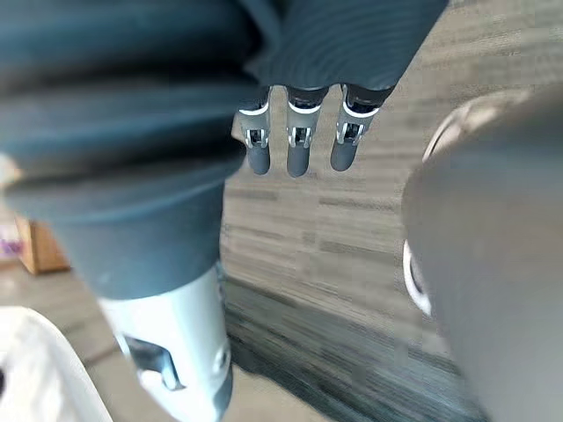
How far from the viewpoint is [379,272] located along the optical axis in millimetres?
640

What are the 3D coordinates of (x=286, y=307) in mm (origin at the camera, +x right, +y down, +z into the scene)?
(36, 262, 808)

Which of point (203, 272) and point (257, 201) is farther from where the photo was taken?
point (257, 201)

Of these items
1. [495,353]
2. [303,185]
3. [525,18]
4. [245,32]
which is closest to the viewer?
[245,32]

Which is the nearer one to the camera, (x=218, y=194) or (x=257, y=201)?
(x=218, y=194)

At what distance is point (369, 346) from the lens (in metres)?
0.654

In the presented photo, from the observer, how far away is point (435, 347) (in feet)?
1.856

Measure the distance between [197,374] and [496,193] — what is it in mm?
134

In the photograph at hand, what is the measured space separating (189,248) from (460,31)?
2.412 feet

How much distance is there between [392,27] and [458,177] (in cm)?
9.6

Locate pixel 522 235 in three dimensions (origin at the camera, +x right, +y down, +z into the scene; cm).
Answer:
(9.6, 0.5, 10.2)

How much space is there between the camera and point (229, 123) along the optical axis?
6.1cm

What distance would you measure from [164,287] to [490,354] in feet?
0.455

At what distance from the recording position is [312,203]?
29.70 inches

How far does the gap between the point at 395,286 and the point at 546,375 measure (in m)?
0.561

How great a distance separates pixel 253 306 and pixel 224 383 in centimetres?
83.8

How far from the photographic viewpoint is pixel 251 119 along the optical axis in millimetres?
136

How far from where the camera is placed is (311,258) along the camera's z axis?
0.757 m

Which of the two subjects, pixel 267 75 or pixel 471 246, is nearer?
pixel 267 75

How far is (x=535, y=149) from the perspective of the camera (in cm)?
10.4

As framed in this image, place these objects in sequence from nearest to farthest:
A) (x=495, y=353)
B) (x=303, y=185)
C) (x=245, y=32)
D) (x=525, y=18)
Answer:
(x=245, y=32) → (x=495, y=353) → (x=525, y=18) → (x=303, y=185)

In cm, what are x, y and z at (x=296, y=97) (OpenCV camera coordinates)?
(1.1, -6.1, 13.0)

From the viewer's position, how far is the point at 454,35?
0.543 metres
